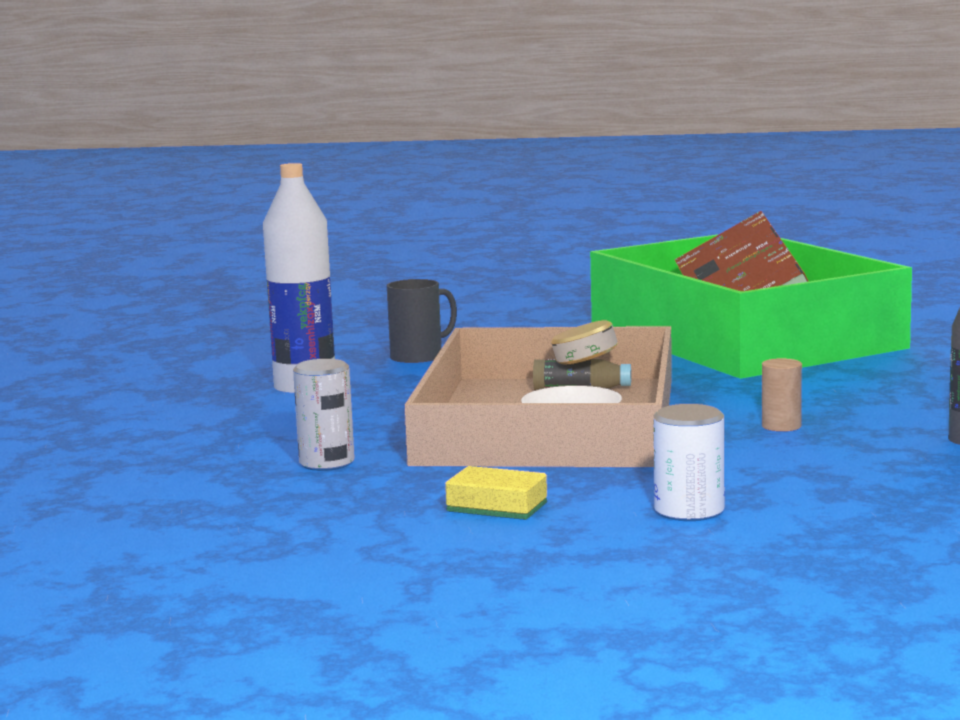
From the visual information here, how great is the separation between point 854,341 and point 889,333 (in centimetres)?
6.3

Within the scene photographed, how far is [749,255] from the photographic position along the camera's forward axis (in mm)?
2533

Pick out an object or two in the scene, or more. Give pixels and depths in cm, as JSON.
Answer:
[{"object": "bottle", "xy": [297, 278], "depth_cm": 232.7}, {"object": "cylinder", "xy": [781, 394], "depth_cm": 208.6}]

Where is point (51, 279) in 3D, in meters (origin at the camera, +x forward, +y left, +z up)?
(3.253, 0.818, 0.154)

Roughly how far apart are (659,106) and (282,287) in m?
3.00

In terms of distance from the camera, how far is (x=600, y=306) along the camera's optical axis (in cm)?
266.4

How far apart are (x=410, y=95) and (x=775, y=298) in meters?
3.03

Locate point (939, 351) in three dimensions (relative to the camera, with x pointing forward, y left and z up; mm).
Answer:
(2456, -662, 12)

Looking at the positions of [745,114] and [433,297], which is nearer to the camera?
[433,297]

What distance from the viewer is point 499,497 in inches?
71.72

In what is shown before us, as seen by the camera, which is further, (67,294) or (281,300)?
(67,294)

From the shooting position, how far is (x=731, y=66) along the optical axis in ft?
16.71

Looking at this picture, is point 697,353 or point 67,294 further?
point 67,294

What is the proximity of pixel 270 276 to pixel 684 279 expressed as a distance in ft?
1.93

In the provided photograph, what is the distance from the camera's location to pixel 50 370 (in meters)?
2.55

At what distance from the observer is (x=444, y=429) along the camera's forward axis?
2002 millimetres

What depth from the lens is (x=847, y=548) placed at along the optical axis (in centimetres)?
169.8

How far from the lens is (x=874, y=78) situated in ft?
16.57
